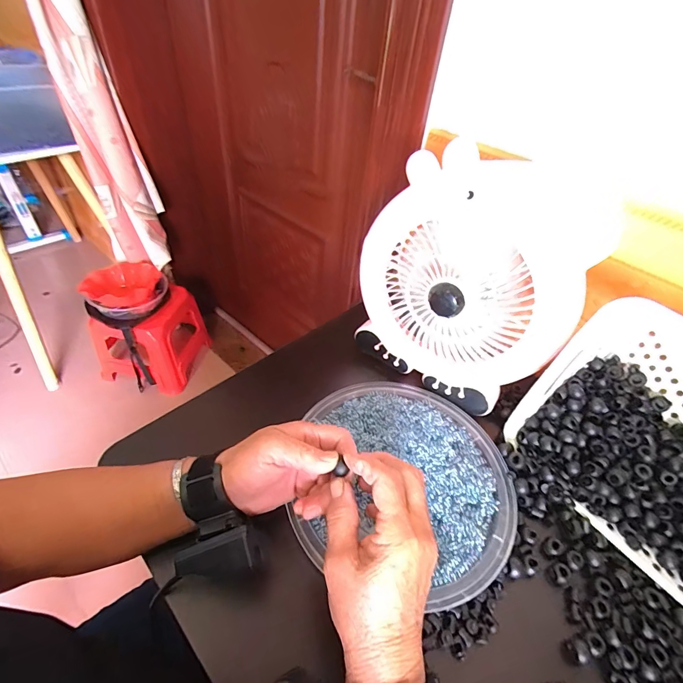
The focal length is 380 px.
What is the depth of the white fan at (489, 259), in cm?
42.8
